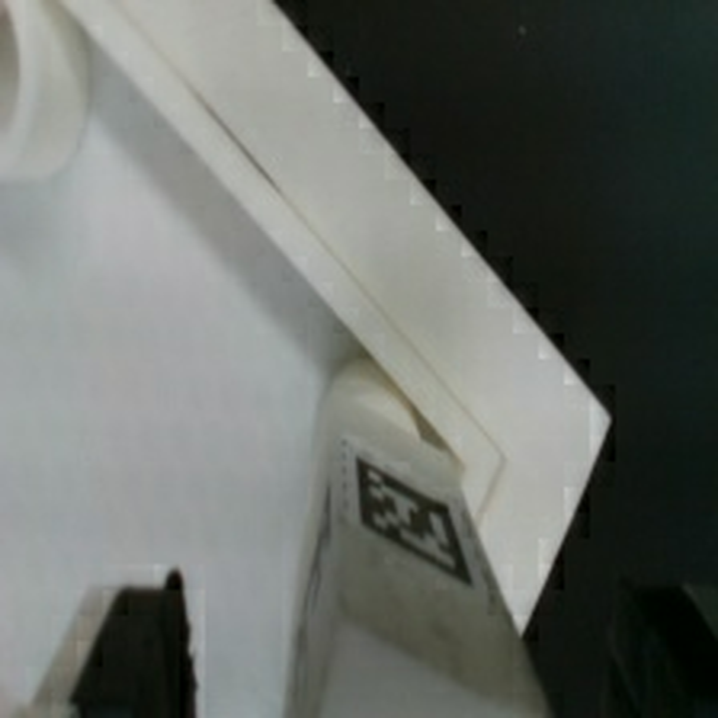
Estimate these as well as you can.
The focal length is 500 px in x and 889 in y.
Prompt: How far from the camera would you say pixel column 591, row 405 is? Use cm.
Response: Approximately 13.3 cm.

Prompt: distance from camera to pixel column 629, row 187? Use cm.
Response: Approximately 15.5 cm.

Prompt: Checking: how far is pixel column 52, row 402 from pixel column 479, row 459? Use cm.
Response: Approximately 12.6 cm.

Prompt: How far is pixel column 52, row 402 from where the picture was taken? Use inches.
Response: Approximately 6.1 in.

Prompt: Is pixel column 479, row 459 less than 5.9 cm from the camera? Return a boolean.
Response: False

